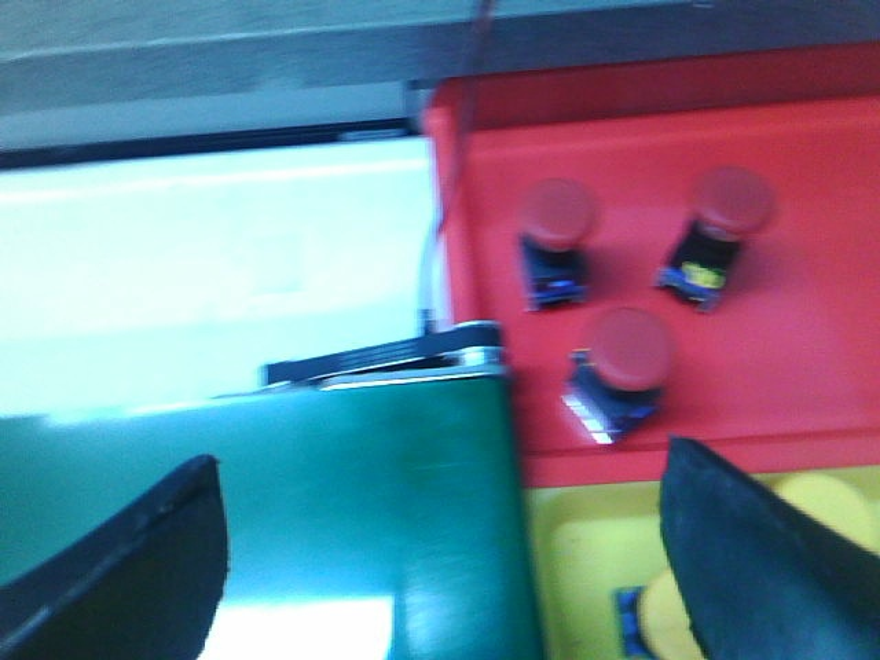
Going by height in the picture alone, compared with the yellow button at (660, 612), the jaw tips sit higher.
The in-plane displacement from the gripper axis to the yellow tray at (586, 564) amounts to 6.6 cm to the right and 15.0 cm down.
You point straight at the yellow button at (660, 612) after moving 7.5 cm to the right and 11.2 cm down.
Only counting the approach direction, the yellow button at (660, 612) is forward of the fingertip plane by 9.1 cm.
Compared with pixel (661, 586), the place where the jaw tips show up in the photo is higher.
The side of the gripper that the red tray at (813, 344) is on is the right.
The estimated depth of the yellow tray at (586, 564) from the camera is 31.8 cm.
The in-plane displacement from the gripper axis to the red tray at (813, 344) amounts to 19.3 cm to the right and 7.0 cm down.
